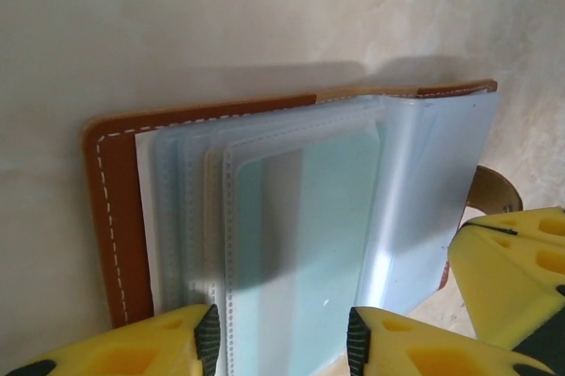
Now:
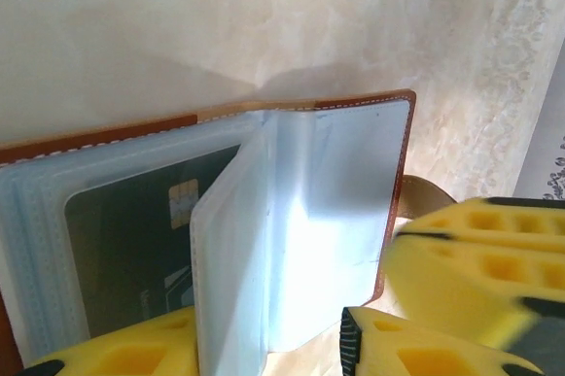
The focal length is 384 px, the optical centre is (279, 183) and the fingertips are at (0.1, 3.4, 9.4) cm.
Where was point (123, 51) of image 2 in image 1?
[256, 29]
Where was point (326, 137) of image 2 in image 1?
[430, 126]
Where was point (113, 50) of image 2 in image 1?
[248, 27]
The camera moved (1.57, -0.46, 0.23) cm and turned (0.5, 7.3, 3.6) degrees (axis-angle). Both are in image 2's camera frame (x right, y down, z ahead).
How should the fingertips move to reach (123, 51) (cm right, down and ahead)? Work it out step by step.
Match in image 1: (256, 29)
Lens distortion: small
Corrected for the turn = (256, 29) rotated by (-0.5, -7.3, -3.6) degrees = (197, 34)
Shift in x = 197 - 123 = 74 px
Pixels from centre = 197 - 279 = -82 px
Depth = (focal length * move right - pixels from centre * move ahead) / shift = (384 * 1.57 - (-82) * 0.23) / 74 = (602.88 - (-18.86)) / 74 = 621.74 / 74 = 8.4 cm
Right of the camera = (x - centre x) * depth / focal length = (123 - 279) * 8.4 / 384 = -3.4 cm
Down from the camera = (y - centre y) * depth / focal length = (51 - 183) * 8.4 / 384 = -2.9 cm
Offset = (right, down, depth) - fingertips = (-3.4, -2.9, 8.4) - (0.1, 3.4, 9.4) = (-3.5, -6.3, -1.0) cm
Between the fingers? no
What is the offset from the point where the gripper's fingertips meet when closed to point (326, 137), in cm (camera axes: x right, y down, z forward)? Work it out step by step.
Match in image 1: (430, 126)
Lens distortion: small
Corrected for the turn = (430, 126) rotated by (-0.5, -7.3, -3.6) degrees = (372, 124)
Shift in x = 372 - 326 = 46 px
Pixels from centre = 372 - 279 = 93 px
Depth = (focal length * move right - pixels from centre * move ahead) / shift = (384 * 1.57 - 93 * 0.23) / 46 = (602.88 - 21.39) / 46 = 581.49 / 46 = 12.6 cm
Right of the camera = (x - centre x) * depth / focal length = (326 - 279) * 12.6 / 384 = 1.5 cm
Down from the camera = (y - centre y) * depth / focal length = (137 - 183) * 12.6 / 384 = -1.5 cm
Offset = (right, down, depth) - fingertips = (1.5, -1.5, 12.6) - (0.1, 3.4, 9.4) = (1.4, -4.9, 3.2) cm
Between the fingers? no
